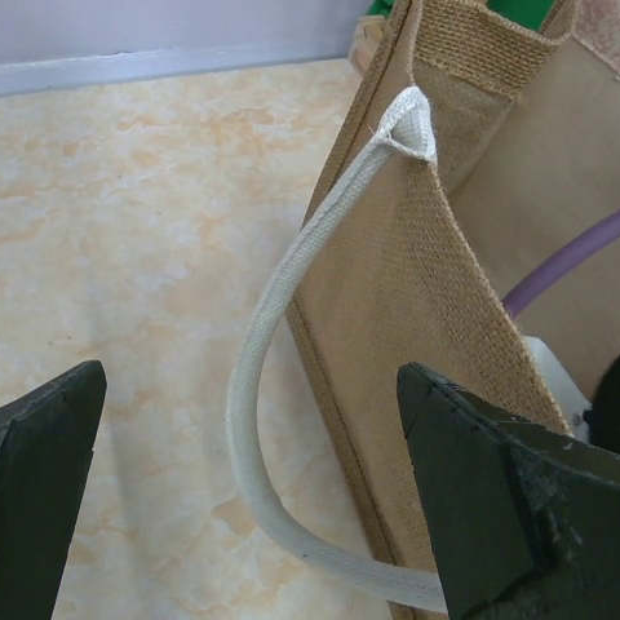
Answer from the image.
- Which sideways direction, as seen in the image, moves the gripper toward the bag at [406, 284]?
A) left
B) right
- B) right
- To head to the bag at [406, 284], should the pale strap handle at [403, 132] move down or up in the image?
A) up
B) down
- B) down
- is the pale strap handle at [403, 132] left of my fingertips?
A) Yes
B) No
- B) No
